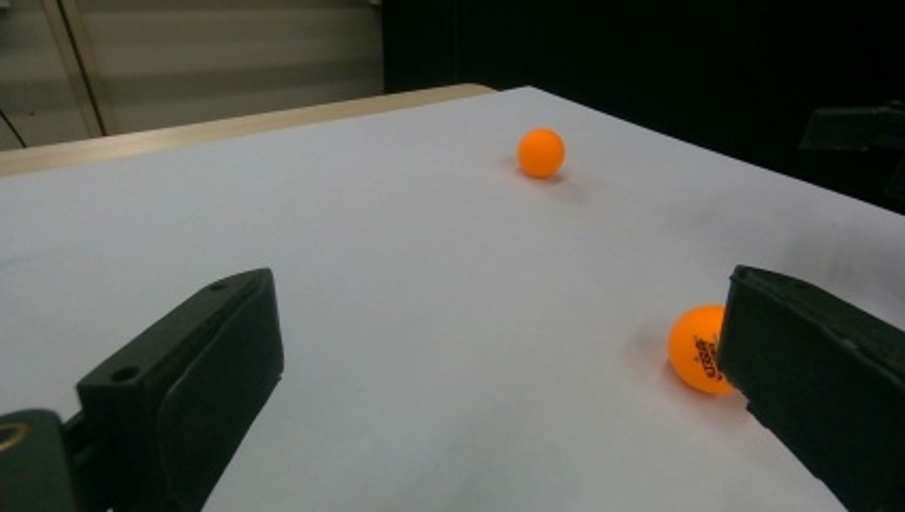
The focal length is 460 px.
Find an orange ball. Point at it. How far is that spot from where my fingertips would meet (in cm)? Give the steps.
Where the fingertips would meet: at (492, 286), depth ≈ 11.4 cm
Orange ball: at (696, 327), depth ≈ 20.6 cm
Forward = object depth - fingertip depth = 20.6 - 11.4 = 9.2 cm
Right of the fingertips ≈ 10.0 cm
Down from the fingertips ≈ 2.4 cm
Straight-line distance = √(forward² + right² + down²) = √(9.2² + 10.0² + 2.4²) = 13.8 cm
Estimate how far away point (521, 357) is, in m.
0.225
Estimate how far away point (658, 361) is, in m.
0.233
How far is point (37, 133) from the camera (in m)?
1.163
